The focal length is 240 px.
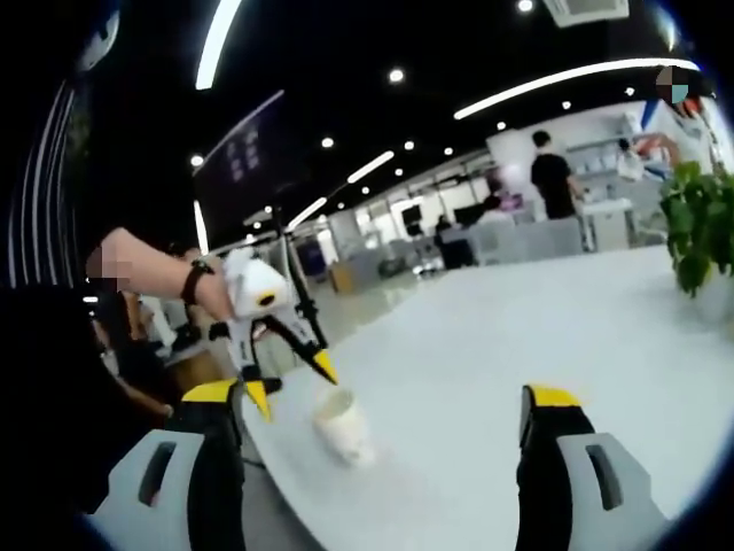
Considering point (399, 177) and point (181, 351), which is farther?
point (399, 177)

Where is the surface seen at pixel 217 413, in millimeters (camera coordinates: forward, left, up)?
(69, 64, -53)

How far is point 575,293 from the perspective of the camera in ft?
1.754

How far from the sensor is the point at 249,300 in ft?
0.841

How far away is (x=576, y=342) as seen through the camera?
1.164 ft

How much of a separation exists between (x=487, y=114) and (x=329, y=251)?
4.685m

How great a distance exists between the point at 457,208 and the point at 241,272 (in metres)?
5.776

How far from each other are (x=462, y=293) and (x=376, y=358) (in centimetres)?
47.0

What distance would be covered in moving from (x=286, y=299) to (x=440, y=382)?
324mm

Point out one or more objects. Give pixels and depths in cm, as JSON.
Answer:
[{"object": "cup", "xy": [343, 426], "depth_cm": 26.3}]

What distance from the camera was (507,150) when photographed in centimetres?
411.2

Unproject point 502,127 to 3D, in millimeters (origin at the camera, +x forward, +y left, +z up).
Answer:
(3942, -2600, 3213)

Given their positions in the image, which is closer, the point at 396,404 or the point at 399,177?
the point at 396,404

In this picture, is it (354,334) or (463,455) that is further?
(354,334)

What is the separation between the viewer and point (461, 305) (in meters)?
0.788

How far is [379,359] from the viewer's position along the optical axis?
0.610m

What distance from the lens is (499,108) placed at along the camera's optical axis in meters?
3.458

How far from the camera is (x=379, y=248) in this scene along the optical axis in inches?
222.51
